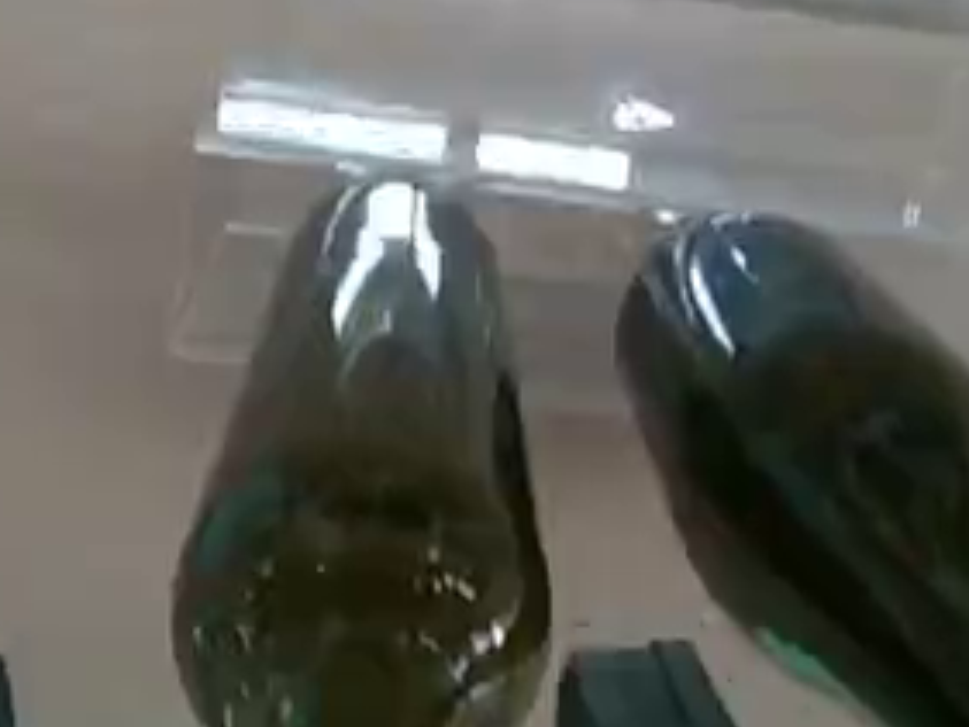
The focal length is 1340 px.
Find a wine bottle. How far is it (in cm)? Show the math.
Location: (363, 604)
Edge pixels: (174, 625), (546, 625)
Apparent span = 546 - 174 = 372 px
Physical span ≈ 6.6 cm
Distance = focal length × physical span / apparent span = 1340 × 6.6 / 372 = 23.8 cm
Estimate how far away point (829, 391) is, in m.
0.318
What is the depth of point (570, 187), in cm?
58.5
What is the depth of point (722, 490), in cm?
32.0
